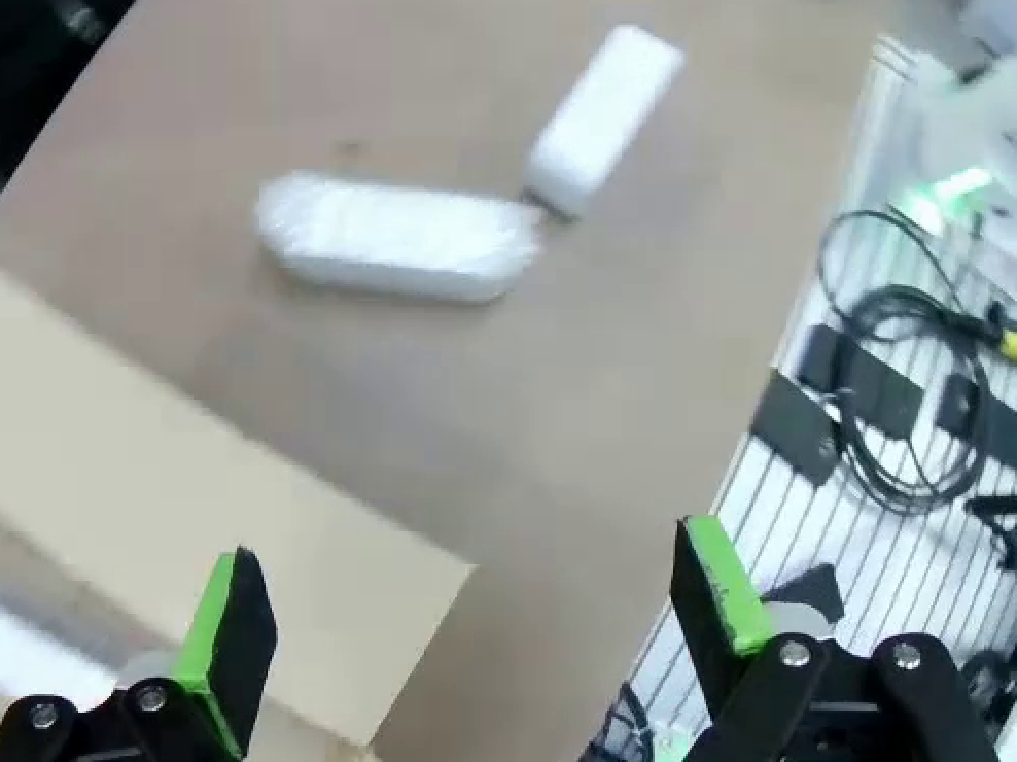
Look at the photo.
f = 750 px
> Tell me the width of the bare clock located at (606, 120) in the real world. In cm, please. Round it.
5 centimetres
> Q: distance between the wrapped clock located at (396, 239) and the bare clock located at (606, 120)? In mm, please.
164 millimetres
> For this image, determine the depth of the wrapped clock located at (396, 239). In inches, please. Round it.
18 inches
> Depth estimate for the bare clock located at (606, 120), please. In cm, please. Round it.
47 centimetres
